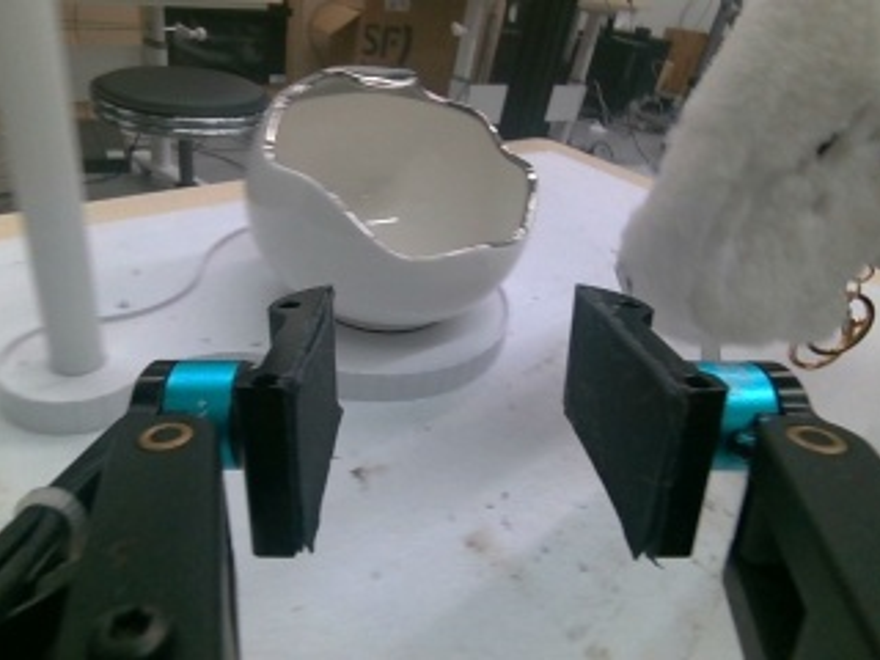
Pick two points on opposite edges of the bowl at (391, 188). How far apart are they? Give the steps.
True span ≈ 12.5 cm
Edge pixels: (260, 127), (506, 274)
Span in the image = sqrt((506 - 260)^2 + (274 - 127)^2) = 287 px
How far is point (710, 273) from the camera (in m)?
0.205
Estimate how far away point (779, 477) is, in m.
0.064
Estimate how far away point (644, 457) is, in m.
0.082
